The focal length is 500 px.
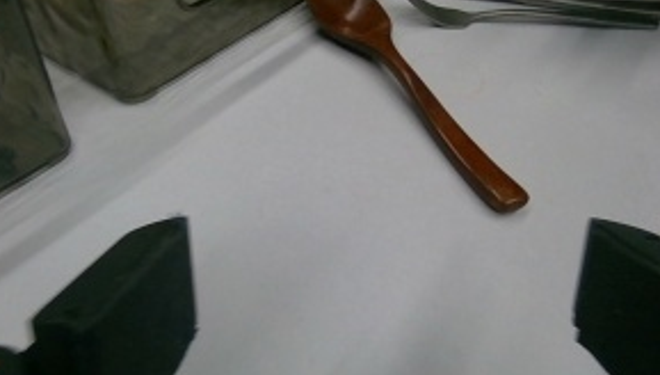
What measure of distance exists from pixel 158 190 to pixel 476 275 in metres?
0.12

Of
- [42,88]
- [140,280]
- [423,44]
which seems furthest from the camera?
[423,44]

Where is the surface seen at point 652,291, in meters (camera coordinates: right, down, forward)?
(0.050, 0.016, 0.075)

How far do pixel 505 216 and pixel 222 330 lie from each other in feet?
0.38

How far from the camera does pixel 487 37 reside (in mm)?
291

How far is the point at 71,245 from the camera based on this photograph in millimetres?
170

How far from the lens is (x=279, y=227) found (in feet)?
0.60

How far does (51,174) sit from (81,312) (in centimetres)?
15.0

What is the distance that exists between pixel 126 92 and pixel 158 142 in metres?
0.03

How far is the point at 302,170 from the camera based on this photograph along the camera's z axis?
0.20 metres

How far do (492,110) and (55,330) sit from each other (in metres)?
0.22

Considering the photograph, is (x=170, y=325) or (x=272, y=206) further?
(x=272, y=206)

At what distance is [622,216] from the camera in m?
0.20

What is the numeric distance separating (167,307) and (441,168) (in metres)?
0.15

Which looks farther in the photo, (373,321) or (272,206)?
(272,206)

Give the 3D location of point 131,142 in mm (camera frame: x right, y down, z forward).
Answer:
(-82, -18, 207)

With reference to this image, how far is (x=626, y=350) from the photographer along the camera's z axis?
8.0 cm

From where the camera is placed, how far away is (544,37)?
299 mm

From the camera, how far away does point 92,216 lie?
0.18 meters

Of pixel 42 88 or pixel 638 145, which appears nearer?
pixel 42 88

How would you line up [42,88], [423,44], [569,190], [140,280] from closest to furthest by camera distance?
[140,280]
[42,88]
[569,190]
[423,44]

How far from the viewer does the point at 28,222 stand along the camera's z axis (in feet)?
0.57

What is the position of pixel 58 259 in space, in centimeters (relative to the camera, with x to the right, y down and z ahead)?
(-9.1, 2.4, 16.6)
